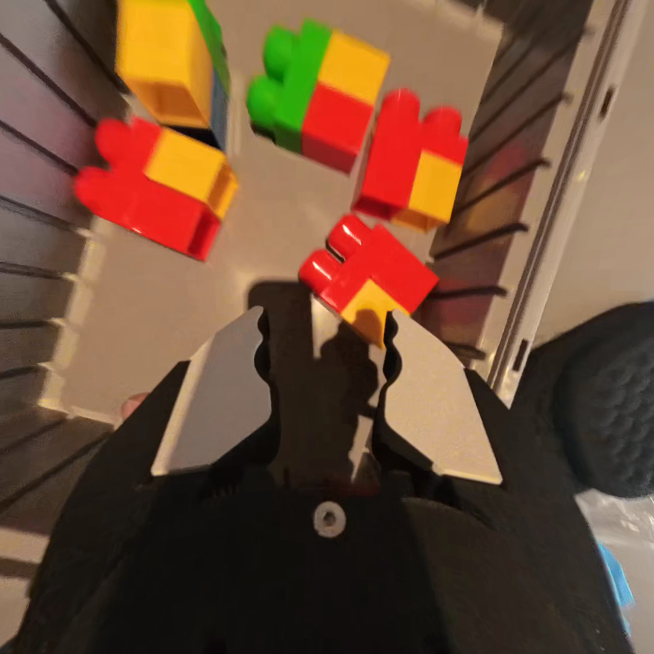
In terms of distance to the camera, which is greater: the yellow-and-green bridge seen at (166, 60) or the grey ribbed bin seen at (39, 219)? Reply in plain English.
The grey ribbed bin is further away.
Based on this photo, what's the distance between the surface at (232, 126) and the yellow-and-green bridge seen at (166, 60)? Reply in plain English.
About 6.7 cm, straight-line.
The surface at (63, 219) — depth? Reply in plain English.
It's about 16.9 cm away.
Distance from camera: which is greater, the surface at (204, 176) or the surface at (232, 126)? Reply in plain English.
That's the surface at (232, 126).
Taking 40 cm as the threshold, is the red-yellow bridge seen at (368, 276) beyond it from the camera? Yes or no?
no
